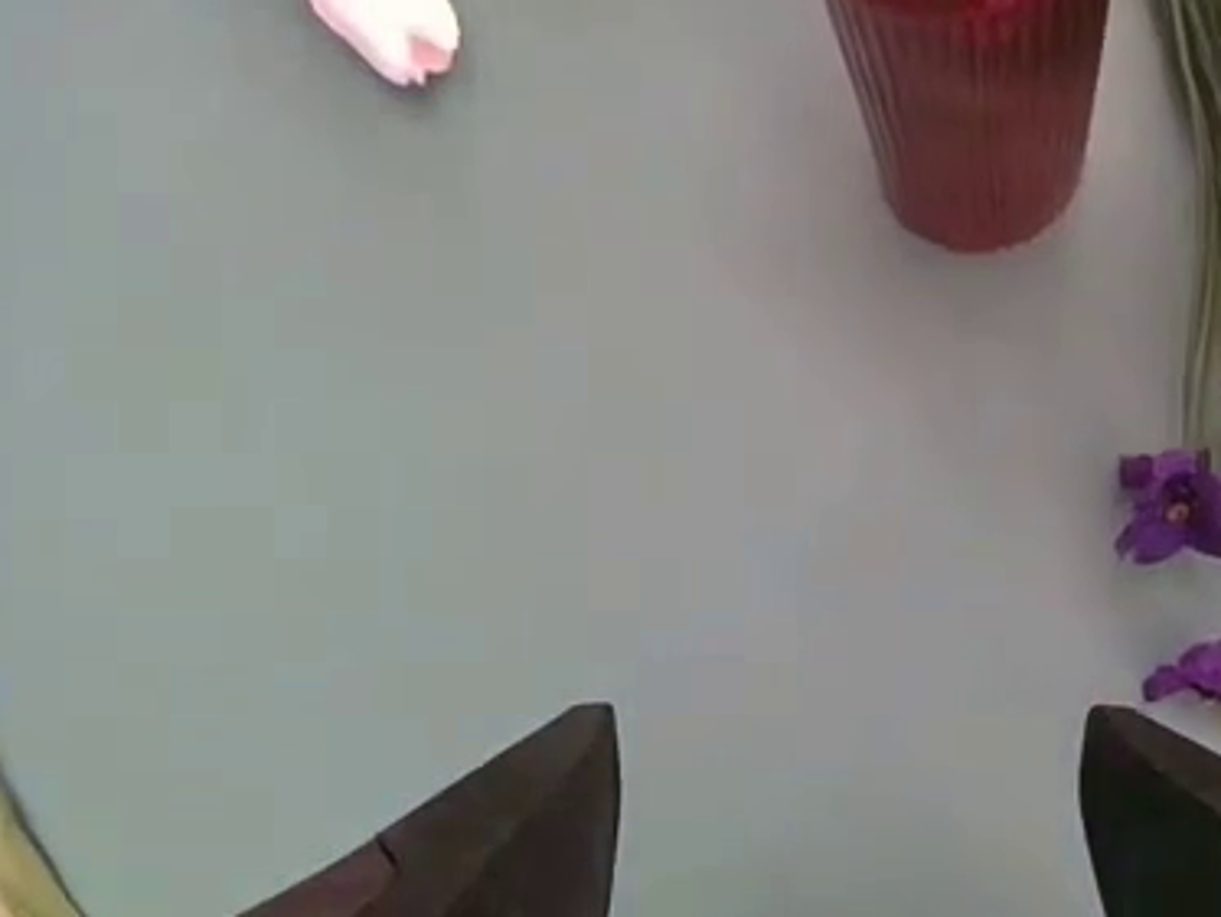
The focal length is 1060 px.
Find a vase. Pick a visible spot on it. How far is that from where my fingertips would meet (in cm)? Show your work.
Where the fingertips would meet: pixel (862, 756), depth ≈ 10.9 cm
Vase: pixel (974, 53), depth ≈ 17.6 cm
Ahead = object depth − fingertip depth = 17.6 − 10.9 = 6.7 cm
Right of the fingertips ≈ 2.5 cm
Down from the fingertips ≈ -10.6 cm
Total distance = √(ahead² + right² + down²) = √(6.7² + 2.5² + (-10.6)²) = 12.8 cm
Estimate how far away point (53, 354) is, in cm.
33.9
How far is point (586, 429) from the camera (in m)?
0.292
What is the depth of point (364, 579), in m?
0.307
